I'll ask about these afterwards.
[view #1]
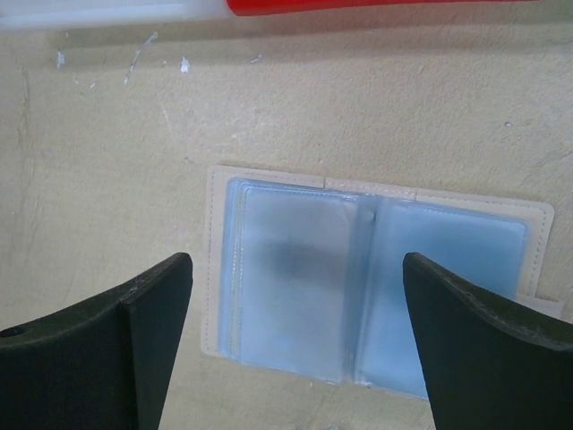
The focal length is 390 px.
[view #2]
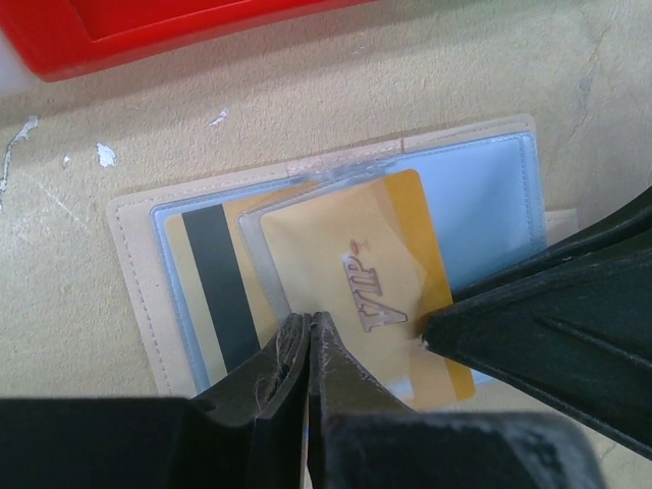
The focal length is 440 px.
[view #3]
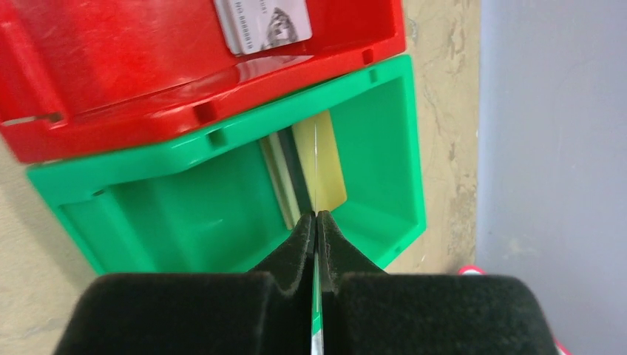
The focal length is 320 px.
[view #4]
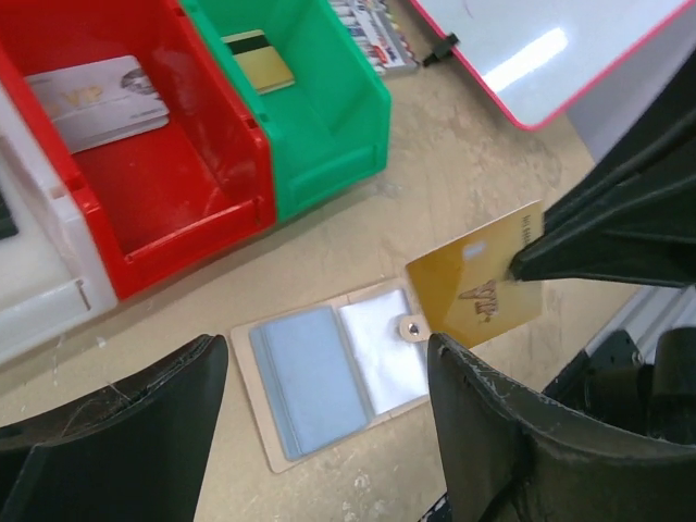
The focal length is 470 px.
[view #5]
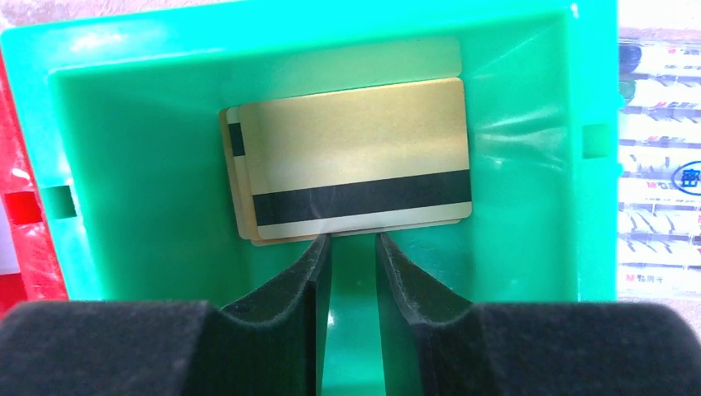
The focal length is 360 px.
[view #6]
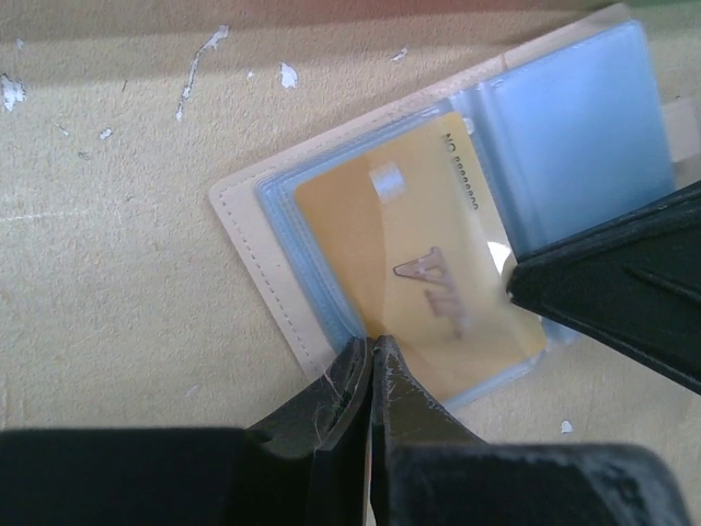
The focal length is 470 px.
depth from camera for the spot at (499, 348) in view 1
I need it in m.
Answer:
0.077
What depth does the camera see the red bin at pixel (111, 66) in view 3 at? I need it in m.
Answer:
0.152
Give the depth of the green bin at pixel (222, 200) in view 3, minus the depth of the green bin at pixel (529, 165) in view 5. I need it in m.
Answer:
0.115
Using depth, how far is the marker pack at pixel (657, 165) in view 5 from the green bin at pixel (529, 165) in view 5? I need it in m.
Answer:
0.086
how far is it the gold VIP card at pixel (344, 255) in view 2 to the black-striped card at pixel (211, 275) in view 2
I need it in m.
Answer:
0.046
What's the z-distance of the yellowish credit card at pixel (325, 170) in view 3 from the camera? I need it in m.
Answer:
0.246
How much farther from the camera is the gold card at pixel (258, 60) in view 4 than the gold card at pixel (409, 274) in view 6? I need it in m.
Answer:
0.267
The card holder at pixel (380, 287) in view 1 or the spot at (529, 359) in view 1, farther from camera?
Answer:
card holder at pixel (380, 287) in view 1
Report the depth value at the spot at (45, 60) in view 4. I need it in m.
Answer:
0.310
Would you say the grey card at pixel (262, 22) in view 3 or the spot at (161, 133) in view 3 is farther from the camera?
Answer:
grey card at pixel (262, 22) in view 3
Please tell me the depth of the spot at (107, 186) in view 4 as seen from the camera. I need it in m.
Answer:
0.323
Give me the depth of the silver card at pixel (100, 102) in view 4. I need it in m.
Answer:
0.330
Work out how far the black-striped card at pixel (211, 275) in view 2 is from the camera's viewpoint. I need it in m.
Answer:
0.148
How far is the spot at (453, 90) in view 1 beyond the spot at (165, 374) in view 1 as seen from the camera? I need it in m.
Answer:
0.045
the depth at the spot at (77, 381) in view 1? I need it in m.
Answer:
0.075
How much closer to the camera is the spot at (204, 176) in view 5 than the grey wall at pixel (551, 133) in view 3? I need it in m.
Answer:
0.276
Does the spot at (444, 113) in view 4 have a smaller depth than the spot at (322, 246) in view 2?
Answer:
No
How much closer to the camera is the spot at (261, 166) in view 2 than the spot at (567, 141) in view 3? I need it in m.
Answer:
0.240
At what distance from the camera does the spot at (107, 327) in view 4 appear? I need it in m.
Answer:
0.298
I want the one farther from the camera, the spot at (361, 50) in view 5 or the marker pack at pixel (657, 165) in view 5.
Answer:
marker pack at pixel (657, 165) in view 5
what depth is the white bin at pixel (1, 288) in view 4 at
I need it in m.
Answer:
0.277
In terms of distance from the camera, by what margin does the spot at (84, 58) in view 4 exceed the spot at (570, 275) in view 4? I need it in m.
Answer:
0.141
